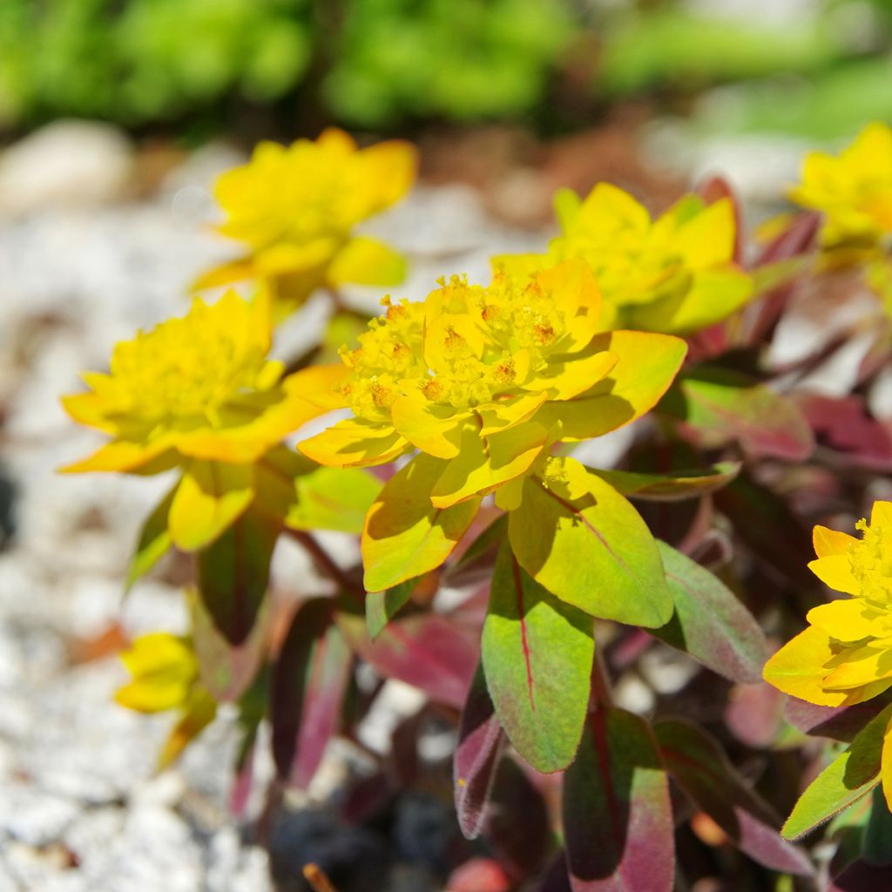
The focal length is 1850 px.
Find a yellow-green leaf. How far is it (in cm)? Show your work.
Pixel: (591, 553)
Edge pixels: (523, 499), (672, 611)
Apparent size = √((672 - 523)² + (611 - 499)²) = 186 px
Real size ≈ 2.7 cm
Depth = focal length × real size / apparent size = 1850 × 2.7 / 186 = 26.9 cm
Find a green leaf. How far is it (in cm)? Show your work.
Pixel: (537, 665)
Edge pixels: (507, 543), (557, 770)
Apparent size = √((557 - 507)² + (770 - 543)²) = 232 px
Real size ≈ 3.4 cm
Depth = focal length × real size / apparent size = 1850 × 3.4 / 232 = 27.1 cm
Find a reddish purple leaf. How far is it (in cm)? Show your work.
Pixel: (308, 691)
Edge pixels: (294, 783), (321, 598)
Apparent size = √((321 - 294)² + (783 - 598)²) = 187 px
Real size ≈ 3.4 cm
Depth = focal length × real size / apparent size = 1850 × 3.4 / 187 = 33.6 cm
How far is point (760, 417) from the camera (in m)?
0.31
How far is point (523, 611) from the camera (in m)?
0.28
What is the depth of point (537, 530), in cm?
27.0
